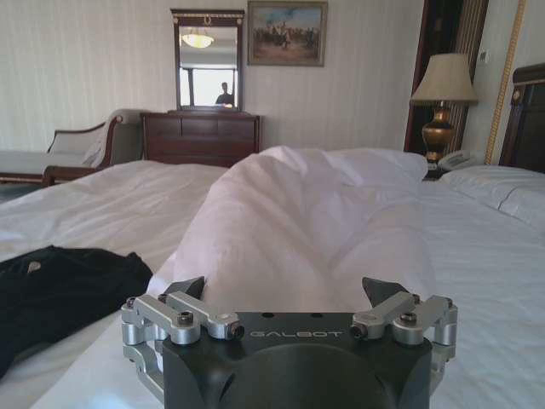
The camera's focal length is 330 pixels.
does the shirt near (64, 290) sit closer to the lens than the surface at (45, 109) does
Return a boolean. True
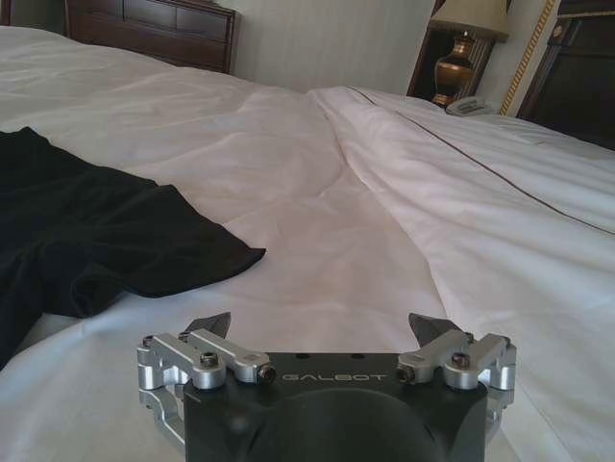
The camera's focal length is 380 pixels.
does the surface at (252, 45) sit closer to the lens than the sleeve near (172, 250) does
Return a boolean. False
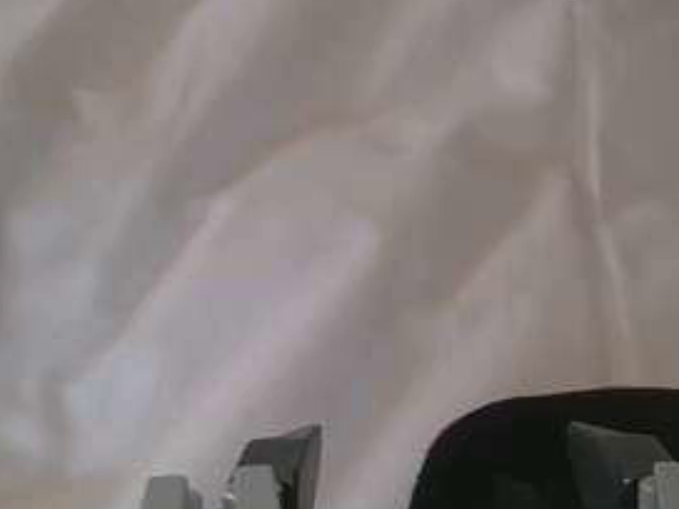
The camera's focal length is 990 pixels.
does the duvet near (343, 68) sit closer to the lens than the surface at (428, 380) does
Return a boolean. False
